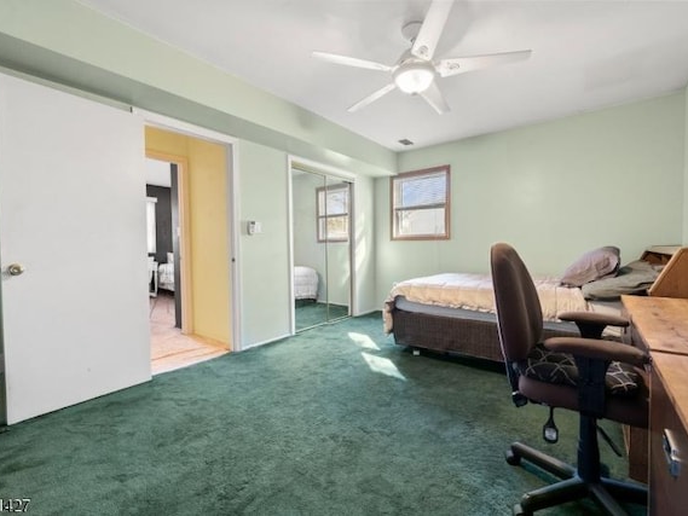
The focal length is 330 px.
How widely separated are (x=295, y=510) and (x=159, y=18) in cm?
275

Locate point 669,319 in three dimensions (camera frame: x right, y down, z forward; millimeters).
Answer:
(1185, 224, 1158)

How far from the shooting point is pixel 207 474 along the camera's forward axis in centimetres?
154

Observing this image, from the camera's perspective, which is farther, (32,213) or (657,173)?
(657,173)

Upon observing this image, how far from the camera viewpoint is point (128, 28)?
2.11 metres

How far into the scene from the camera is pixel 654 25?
2.02 metres

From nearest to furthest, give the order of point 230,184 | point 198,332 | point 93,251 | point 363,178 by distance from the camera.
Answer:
point 93,251 < point 230,184 < point 198,332 < point 363,178

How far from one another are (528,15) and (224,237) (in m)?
3.09

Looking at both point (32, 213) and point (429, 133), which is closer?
point (32, 213)

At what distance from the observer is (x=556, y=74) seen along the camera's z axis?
261 cm

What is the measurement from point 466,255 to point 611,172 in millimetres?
1728

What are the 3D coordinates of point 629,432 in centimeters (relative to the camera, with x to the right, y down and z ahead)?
(134, 82, 150)

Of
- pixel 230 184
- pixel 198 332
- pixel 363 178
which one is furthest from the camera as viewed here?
pixel 363 178

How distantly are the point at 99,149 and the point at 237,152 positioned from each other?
1.18 meters

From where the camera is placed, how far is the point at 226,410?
2.14 meters

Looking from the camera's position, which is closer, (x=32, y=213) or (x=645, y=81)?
(x=32, y=213)

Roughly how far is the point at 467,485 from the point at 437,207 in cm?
367

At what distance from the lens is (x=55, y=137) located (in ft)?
6.92

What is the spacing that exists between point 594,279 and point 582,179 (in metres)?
1.52

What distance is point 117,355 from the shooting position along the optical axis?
2437mm

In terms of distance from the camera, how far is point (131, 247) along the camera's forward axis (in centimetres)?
249

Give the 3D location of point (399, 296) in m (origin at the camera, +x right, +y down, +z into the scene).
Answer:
(0.56, 0.39, 3.24)

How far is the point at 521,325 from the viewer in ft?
4.15
